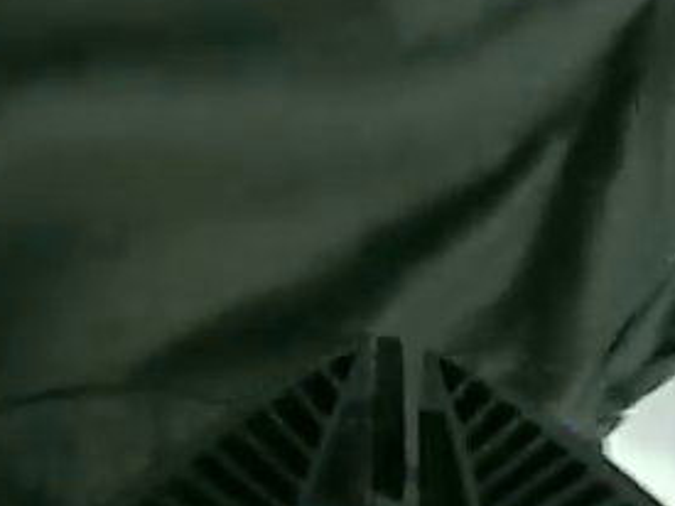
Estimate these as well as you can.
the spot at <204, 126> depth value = 21.1 cm
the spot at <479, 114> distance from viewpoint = 20.5 cm
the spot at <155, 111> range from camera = 21.2 cm
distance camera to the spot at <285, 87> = 20.8 cm
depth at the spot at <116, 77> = 21.1 cm
